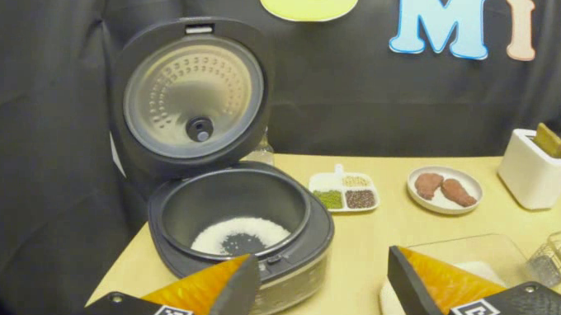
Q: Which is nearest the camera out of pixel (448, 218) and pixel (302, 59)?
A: Pixel (448, 218).
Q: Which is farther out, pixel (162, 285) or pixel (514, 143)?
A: Pixel (514, 143).
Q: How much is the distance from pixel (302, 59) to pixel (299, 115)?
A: 194 millimeters.
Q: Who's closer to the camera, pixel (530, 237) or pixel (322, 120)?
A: Pixel (530, 237).
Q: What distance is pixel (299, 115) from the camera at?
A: 792 millimeters.
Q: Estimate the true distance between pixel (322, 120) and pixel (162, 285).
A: 667 millimeters.
